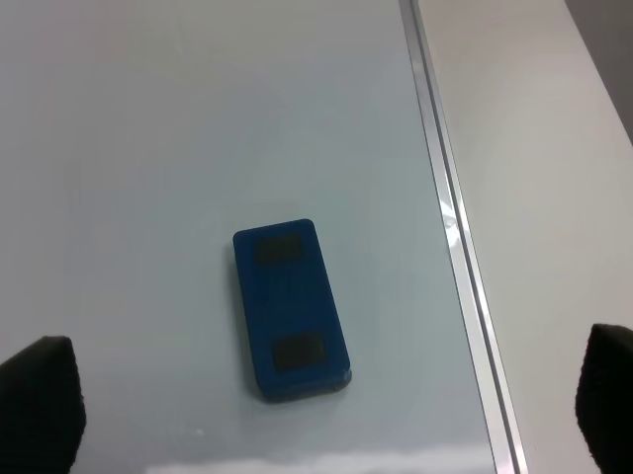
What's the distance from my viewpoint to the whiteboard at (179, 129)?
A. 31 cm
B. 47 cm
B.
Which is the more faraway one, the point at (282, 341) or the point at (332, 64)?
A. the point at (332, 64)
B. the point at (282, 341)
A.
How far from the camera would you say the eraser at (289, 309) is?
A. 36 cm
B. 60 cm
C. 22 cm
A.
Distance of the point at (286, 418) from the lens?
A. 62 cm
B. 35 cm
B.
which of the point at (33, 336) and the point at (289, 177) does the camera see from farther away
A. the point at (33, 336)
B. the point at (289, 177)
B.
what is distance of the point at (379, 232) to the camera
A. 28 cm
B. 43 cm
B.
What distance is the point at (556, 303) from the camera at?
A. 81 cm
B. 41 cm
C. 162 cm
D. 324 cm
B.
